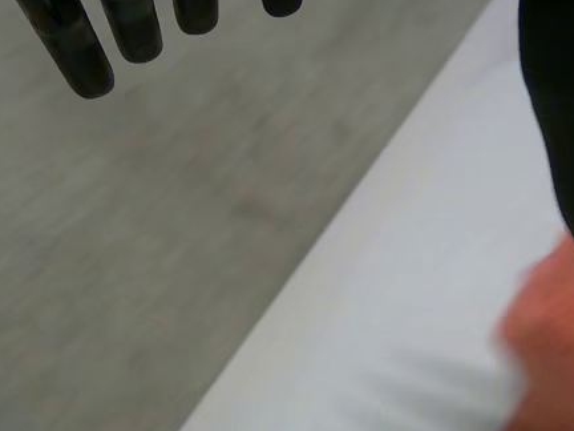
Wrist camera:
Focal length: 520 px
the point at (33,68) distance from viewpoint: 63.3 cm
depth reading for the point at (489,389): 29.5 cm
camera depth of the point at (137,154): 66.8 cm
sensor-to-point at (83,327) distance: 63.0 cm
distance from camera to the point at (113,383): 63.7 cm
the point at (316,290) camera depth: 61.0 cm
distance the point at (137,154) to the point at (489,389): 51.4 cm
